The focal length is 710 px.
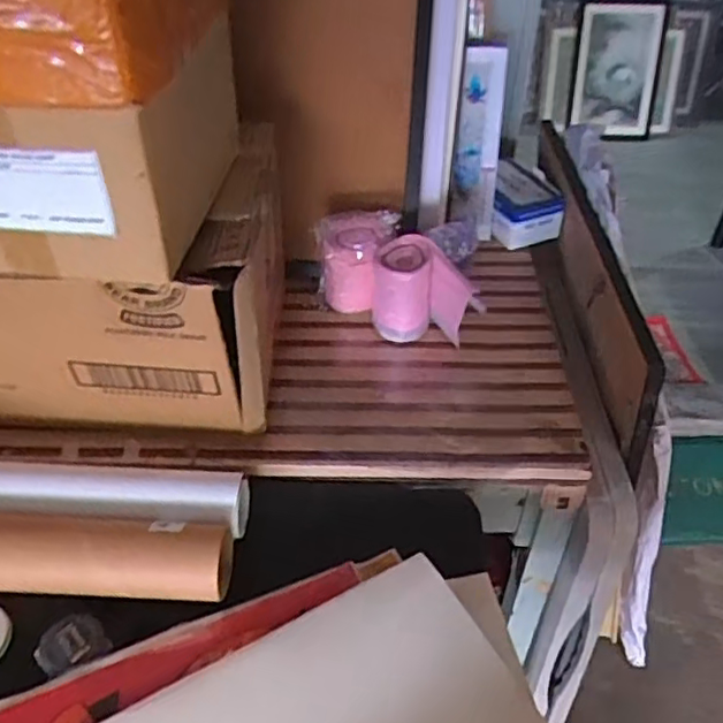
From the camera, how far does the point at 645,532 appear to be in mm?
1087

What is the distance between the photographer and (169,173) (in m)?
0.957

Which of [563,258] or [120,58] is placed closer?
[120,58]

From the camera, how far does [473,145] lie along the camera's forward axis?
1.185 metres

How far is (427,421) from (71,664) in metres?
0.472

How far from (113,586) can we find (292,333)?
0.435 m

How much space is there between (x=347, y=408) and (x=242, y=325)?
0.226 metres

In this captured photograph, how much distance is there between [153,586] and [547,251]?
0.823 meters

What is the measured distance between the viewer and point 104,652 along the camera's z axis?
0.669 m

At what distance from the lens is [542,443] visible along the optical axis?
87.3cm

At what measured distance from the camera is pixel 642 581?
47.09 inches

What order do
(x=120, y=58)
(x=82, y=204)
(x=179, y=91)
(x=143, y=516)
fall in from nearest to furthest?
1. (x=120, y=58)
2. (x=82, y=204)
3. (x=143, y=516)
4. (x=179, y=91)

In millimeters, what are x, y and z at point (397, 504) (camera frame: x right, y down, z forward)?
(44, 174, 867)

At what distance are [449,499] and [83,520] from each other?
16.15 inches

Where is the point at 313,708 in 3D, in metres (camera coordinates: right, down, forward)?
(-0.043, 0.312, 0.641)

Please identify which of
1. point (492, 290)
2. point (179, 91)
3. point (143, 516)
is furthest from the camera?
point (492, 290)

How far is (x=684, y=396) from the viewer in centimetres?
195.3

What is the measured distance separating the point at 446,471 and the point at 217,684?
35.0 cm

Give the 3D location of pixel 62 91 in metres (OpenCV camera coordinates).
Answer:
(-0.229, -0.207, 0.548)

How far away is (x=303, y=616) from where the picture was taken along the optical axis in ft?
2.275

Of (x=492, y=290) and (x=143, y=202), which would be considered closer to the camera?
(x=143, y=202)

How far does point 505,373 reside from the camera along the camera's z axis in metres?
0.976

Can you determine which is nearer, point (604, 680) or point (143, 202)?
point (143, 202)
